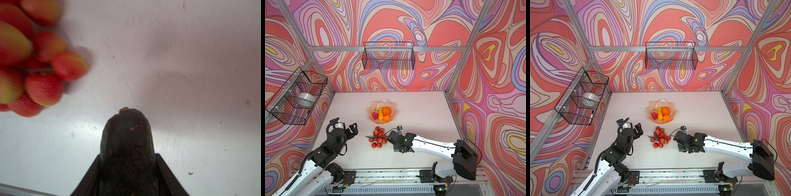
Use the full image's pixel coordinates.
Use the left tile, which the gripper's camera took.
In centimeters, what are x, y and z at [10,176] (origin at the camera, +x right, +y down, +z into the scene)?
(-20.7, 12.7, 18.1)

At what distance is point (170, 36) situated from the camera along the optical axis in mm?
152

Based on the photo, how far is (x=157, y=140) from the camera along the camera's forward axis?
0.165 meters

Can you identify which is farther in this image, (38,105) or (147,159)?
(38,105)

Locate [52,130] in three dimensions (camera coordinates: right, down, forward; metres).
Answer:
(-0.124, 0.048, 0.171)

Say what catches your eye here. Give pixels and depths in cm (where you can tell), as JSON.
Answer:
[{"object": "white desk", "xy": [213, 76], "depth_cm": 15.4}, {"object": "dark avocado", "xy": [127, 135]}]

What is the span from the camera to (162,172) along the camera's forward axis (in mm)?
73

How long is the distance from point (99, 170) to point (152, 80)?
0.390ft

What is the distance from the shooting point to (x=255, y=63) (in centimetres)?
15.1

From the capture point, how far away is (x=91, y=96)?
16.3cm

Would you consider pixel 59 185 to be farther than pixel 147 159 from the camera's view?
Yes

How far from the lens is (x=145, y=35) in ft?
0.502

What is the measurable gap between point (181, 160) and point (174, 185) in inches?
4.86

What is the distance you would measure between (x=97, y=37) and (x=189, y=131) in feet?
0.608

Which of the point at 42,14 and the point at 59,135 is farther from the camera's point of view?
the point at 59,135

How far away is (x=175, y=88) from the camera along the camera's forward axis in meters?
0.158

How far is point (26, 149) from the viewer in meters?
0.176

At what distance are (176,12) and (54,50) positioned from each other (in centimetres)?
16.6
